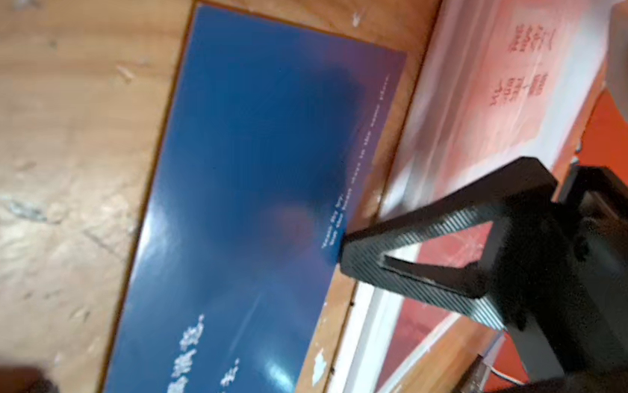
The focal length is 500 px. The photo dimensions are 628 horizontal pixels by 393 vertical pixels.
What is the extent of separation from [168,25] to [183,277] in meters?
0.056

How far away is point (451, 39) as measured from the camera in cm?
17.5

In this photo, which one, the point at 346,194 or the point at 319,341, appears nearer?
the point at 346,194

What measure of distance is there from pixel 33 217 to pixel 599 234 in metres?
0.174

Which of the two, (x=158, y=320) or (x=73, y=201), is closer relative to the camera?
(x=73, y=201)

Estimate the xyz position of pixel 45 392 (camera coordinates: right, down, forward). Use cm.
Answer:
(-4.9, 3.2, 9.6)

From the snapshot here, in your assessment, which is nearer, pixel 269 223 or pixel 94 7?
pixel 94 7

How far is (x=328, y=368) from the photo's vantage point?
0.753ft

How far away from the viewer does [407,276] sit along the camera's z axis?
0.209 m

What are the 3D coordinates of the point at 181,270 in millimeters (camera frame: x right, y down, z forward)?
(-30, 15, 115)

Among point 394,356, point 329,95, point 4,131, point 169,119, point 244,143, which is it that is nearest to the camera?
point 4,131

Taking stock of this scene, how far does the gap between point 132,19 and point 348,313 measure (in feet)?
0.540

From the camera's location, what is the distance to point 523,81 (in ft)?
0.864

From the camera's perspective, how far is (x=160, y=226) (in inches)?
4.06

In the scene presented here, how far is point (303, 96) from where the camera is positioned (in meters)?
0.123

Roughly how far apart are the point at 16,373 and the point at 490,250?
177 millimetres

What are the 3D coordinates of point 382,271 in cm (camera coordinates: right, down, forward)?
(2.6, 2.6, 20.0)

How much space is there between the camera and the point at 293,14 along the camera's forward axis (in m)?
0.107

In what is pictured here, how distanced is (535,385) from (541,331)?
69mm

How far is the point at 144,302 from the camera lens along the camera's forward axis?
110 millimetres

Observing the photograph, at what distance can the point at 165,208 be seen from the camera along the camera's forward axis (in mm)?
102

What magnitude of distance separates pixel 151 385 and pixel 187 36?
8.0 cm

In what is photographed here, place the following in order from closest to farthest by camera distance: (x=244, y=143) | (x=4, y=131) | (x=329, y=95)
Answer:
(x=4, y=131) → (x=244, y=143) → (x=329, y=95)
